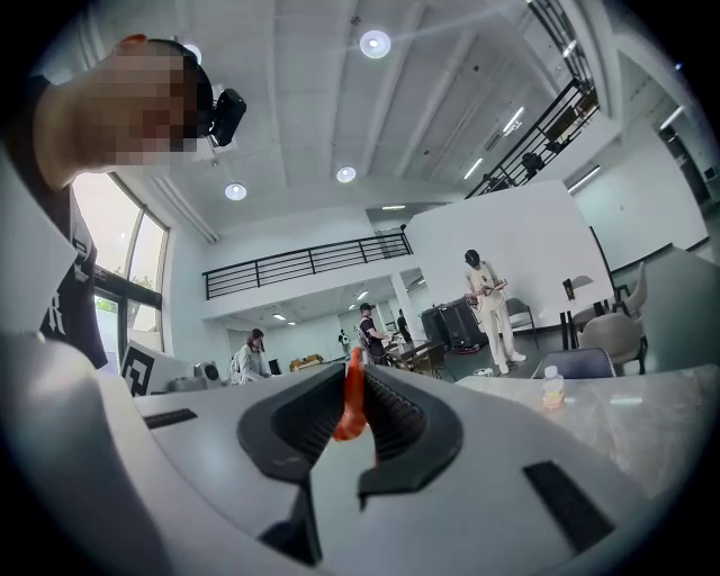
which one is more distant the probable shrimp or pixel x=387, y=349 Answer: pixel x=387, y=349
Next, the distance between pixel x=411, y=143 and pixel x=350, y=333. In m, please. Answer: 6.43
Report the depth value at pixel x=419, y=136. In m, please. Answer: 3.67
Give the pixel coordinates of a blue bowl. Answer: Not in the image.
